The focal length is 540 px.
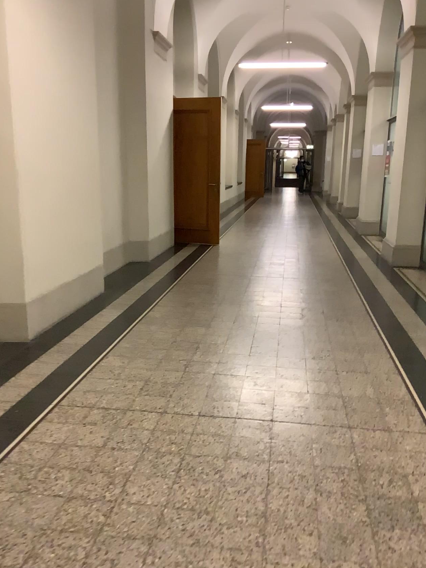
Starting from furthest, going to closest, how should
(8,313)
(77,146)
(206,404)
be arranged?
(77,146), (8,313), (206,404)

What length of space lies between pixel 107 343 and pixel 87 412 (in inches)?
43.6

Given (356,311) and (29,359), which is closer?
(29,359)

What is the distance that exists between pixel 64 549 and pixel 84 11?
469cm

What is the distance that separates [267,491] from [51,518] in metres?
0.86

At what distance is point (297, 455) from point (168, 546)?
847 mm

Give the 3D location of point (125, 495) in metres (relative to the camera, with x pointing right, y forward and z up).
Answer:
(-0.36, 2.19, -0.87)

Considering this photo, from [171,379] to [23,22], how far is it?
105 inches

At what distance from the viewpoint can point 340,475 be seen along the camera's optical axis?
236cm

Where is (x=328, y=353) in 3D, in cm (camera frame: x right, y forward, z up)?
(83, 388, -51)

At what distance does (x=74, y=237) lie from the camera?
4946mm

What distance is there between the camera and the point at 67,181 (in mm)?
4676

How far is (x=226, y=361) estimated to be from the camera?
3.71 meters

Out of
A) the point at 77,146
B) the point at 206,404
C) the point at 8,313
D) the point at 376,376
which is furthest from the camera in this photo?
the point at 77,146

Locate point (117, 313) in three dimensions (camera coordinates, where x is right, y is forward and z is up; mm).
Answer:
(-831, 4701, -259)

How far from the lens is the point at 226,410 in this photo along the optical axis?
9.79 feet

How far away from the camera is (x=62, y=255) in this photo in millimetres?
4687

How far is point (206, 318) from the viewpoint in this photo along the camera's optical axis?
4662mm

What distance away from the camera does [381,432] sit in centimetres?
275

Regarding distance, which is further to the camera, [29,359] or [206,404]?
[29,359]

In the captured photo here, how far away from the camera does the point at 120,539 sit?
1.94 m

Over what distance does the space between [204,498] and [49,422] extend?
1022 mm
